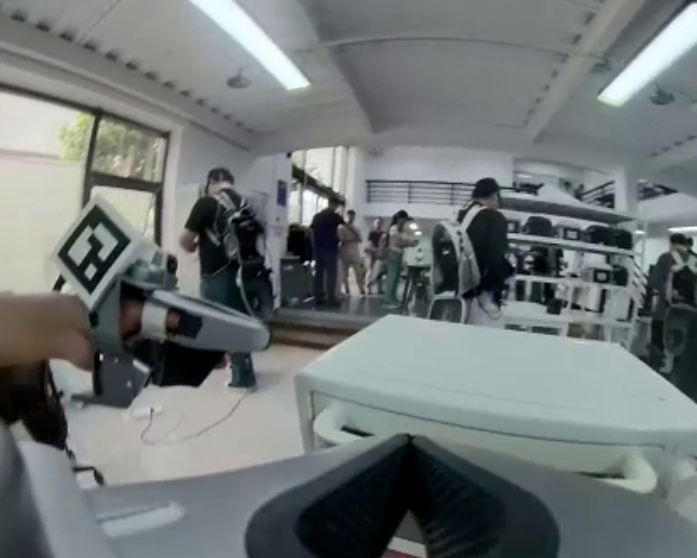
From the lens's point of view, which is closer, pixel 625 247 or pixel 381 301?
pixel 625 247

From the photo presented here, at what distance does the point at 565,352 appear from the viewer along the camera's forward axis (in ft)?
0.80

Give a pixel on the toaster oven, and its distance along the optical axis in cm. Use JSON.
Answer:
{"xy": [510, 377], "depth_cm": 20.1}

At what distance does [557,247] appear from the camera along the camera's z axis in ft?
7.13

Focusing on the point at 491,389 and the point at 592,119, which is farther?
the point at 592,119

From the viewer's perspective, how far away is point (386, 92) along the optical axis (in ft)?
7.86

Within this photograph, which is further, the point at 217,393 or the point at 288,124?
the point at 288,124

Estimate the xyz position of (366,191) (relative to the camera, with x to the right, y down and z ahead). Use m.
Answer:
(0.314, -1.752, 5.074)

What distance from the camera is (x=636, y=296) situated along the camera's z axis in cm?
171.2

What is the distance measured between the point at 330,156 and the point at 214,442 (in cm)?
513.0

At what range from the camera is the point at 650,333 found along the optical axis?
164.0 centimetres

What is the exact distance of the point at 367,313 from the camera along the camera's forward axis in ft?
11.94

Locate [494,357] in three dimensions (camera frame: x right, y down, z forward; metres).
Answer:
(0.165, 0.090, 0.249)

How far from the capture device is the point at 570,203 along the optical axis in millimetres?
1980

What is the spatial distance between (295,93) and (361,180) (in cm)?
271.4

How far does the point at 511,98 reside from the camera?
202.2cm

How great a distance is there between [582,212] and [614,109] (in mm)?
1177

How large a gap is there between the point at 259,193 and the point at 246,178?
1.062ft
